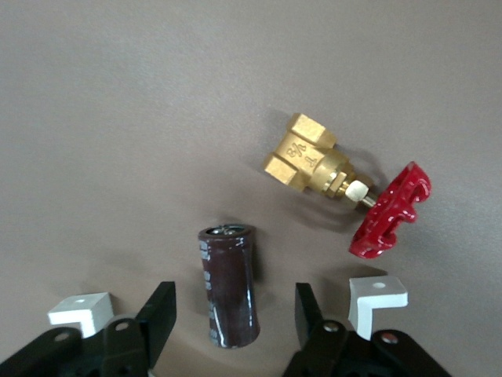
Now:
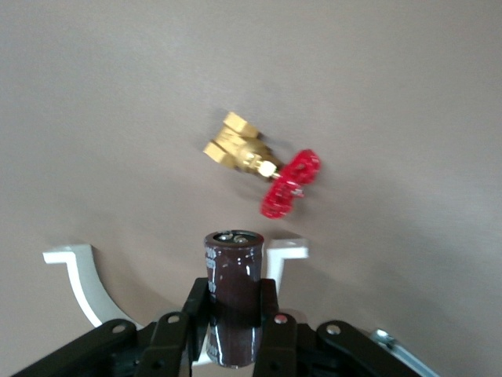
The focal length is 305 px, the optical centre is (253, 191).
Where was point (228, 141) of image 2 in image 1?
[299, 155]
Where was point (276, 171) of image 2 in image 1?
[368, 194]
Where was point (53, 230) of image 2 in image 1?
[59, 276]
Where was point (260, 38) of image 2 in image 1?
[329, 16]
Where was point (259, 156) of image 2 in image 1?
[344, 175]
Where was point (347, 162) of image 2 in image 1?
[448, 176]
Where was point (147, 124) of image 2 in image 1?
[179, 135]
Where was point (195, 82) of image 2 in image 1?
[243, 77]
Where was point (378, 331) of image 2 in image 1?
out of view
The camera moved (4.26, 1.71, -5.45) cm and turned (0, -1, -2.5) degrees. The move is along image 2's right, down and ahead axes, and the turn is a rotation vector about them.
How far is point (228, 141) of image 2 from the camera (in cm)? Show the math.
Same point in image 1: (299, 155)
Lens distortion: small
Corrected for the turn = (299, 155) rotated by (0, 1, 2.5) degrees = (306, 157)
Shift in x = 306 − 228 = 78 px
Pixels from centre = 306 − 253 = 53 px
Depth = (focal length × move right − pixels from centre × move ahead) / shift = (305 × 4.26 − 53 × (-5.45)) / 78 = (1299.3 − (-288.85)) / 78 = 1588.15 / 78 = 20.4 cm
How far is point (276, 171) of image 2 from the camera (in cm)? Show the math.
Same point in image 1: (368, 194)
Lens distortion: small
Corrected for the turn = (368, 194) rotated by (0, 1, 2.5) degrees = (374, 199)
Shift in x = 374 − 276 = 98 px
Pixels from centre = 374 − 253 = 121 px
Depth = (focal length × move right − pixels from centre × move ahead) / shift = (305 × 4.26 − 121 × (-5.45)) / 98 = (1299.3 − (-659.45)) / 98 = 1958.75 / 98 = 20.0 cm
